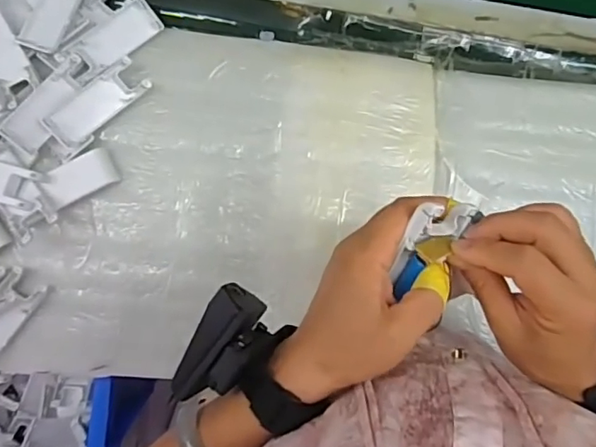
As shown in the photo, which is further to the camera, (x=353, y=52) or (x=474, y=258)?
(x=353, y=52)

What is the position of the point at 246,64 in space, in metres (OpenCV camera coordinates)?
(-0.054, -0.173, 0.572)

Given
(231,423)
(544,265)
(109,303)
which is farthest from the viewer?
(109,303)

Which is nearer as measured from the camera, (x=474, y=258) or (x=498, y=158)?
(x=474, y=258)

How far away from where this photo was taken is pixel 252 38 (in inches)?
22.72

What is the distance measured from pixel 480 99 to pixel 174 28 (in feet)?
1.12

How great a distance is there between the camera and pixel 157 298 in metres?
0.56

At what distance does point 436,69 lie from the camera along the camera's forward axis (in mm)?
565

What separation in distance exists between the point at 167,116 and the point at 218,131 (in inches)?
2.15

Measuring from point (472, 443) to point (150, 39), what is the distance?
1.592 ft

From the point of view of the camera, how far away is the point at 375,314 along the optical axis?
0.30m

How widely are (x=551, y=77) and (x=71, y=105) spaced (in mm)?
515

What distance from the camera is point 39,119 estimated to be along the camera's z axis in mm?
543

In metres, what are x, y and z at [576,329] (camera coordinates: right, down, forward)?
(0.153, 0.057, 0.286)

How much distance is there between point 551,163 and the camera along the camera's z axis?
0.57m

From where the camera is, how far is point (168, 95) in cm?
56.8

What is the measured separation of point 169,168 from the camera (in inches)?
22.19

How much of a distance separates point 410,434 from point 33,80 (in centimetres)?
48.1

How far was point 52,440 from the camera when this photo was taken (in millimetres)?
659

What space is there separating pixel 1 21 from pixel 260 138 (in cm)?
27.7

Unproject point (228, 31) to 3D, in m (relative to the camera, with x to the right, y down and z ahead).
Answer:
(-0.075, -0.210, 0.577)

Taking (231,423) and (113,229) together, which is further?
(113,229)

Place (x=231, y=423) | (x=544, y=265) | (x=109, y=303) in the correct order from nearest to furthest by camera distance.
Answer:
(x=544, y=265) < (x=231, y=423) < (x=109, y=303)
